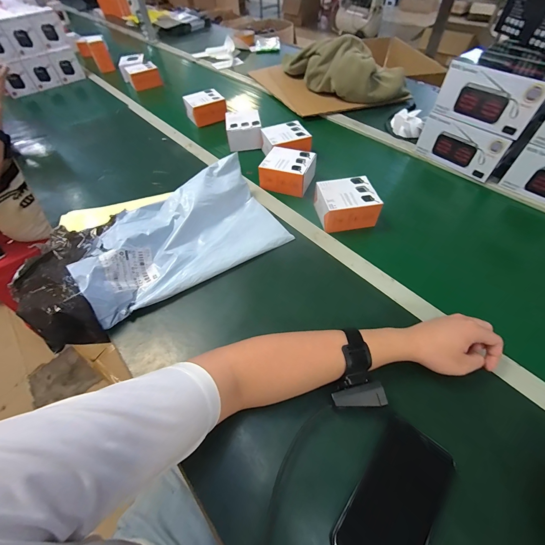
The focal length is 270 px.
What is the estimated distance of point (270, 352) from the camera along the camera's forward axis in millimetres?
341

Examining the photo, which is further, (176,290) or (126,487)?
(176,290)

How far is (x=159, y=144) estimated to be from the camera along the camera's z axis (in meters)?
0.811

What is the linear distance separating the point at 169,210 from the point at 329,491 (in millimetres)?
536

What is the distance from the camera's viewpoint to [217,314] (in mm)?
451

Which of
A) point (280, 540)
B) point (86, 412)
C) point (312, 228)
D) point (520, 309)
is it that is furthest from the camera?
point (520, 309)

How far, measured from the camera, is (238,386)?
0.326 m

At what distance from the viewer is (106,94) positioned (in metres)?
1.013

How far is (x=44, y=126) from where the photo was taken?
3.058ft

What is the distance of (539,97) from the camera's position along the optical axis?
498 millimetres

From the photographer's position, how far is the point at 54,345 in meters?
0.403

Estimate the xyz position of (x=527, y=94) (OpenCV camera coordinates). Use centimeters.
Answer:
(48.1, -33.5, 50.8)

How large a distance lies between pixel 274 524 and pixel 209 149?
0.974 metres

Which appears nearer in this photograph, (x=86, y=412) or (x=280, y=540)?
(x=86, y=412)

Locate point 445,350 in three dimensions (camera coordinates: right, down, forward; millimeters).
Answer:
(226, 102, 352)

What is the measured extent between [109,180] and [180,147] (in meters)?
0.220

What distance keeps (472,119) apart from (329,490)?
0.750 meters

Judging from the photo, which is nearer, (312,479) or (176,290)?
(312,479)

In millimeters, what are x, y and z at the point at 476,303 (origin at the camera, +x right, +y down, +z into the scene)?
(609, 92, 803)

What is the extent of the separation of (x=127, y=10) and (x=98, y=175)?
5.052 feet

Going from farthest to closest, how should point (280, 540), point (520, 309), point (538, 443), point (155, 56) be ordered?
point (155, 56) > point (520, 309) > point (538, 443) > point (280, 540)

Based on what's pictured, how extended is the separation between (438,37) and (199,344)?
8.338ft

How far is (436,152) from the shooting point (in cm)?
68.0
